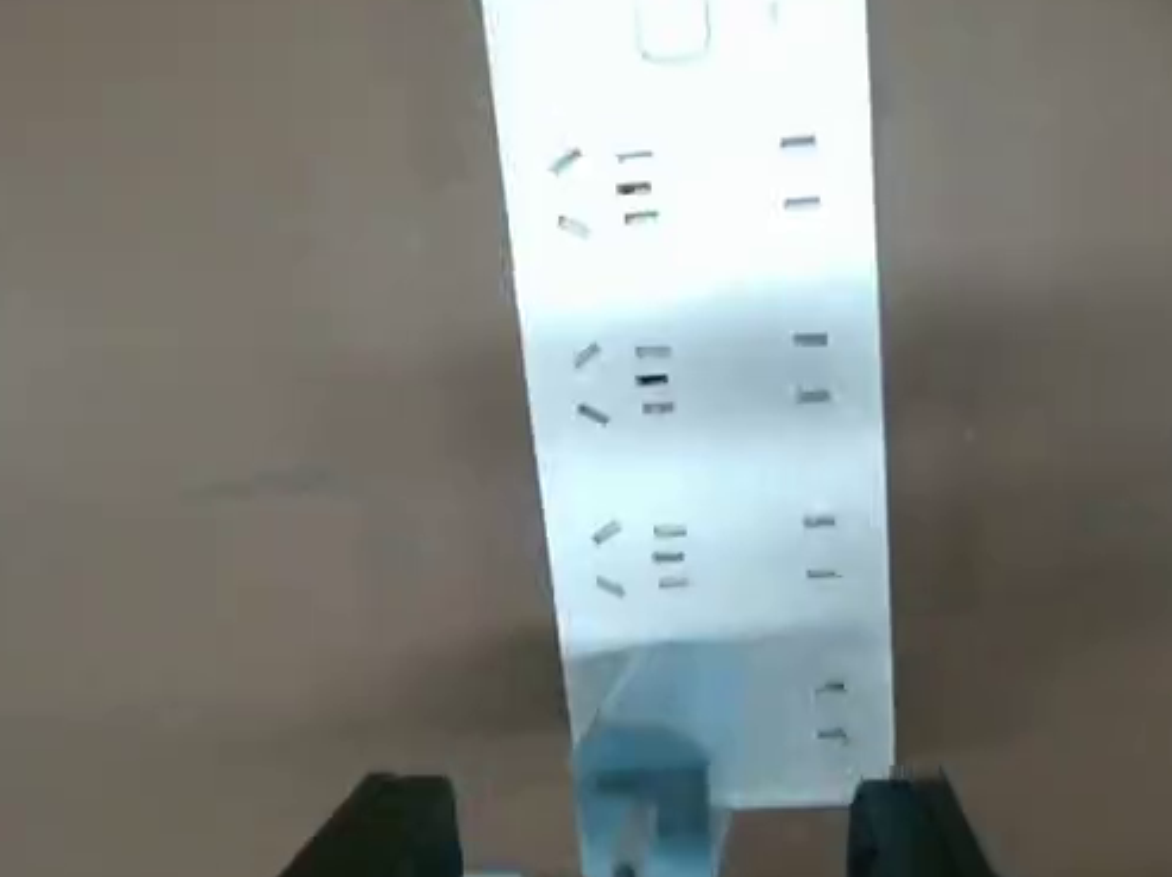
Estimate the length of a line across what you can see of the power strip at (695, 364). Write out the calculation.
Actual span ≈ 8.0 cm
Opposite edges: (526, 372), (880, 357)
Span in pixels = √((880 - 526)² + (372 - 357)²) = 354 px
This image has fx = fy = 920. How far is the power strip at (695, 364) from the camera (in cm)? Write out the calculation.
Depth = focal length · actual span / span in pixels = 920 · 8.0 / 354 = 20.8 cm
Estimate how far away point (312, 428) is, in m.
0.236
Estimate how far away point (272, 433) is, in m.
0.237
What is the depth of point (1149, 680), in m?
0.244
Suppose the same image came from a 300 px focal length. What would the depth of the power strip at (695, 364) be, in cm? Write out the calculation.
Depth = focal length · actual span / span in pixels = 300 · 8.0 / 354 = 6.8 cm
